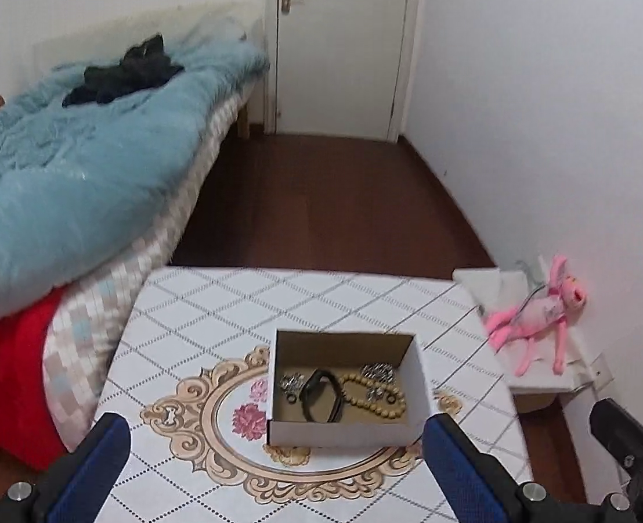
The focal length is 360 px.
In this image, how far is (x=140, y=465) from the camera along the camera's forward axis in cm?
30.8

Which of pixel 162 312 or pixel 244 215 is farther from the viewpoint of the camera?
pixel 244 215

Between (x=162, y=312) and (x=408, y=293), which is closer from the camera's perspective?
(x=162, y=312)

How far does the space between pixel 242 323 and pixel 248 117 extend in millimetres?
2063

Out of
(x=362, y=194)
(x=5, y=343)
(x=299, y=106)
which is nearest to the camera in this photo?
(x=5, y=343)

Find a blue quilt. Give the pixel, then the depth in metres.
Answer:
(38,196), 0.415 metres

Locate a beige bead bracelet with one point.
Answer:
[372,396]

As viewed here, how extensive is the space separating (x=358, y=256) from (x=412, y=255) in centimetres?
23.2

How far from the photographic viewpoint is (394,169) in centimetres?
205.2

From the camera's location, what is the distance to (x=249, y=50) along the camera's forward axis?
1547 mm

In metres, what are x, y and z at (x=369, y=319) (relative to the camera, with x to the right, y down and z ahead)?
(0.072, 0.085, 0.524)

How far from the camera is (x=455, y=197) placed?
65.87 inches

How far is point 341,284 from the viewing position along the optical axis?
1.885ft

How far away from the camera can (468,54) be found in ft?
4.516

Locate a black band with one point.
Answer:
[321,402]

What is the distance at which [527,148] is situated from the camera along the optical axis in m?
1.069

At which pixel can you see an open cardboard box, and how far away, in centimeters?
[343,430], 33.1 centimeters

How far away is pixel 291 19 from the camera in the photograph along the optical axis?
5.957ft

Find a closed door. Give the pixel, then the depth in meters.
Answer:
(341, 21), 1.847 meters

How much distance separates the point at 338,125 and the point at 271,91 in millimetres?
503

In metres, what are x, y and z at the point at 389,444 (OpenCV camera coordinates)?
(0.084, 0.207, 0.367)

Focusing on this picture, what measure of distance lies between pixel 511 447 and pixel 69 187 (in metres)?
0.753
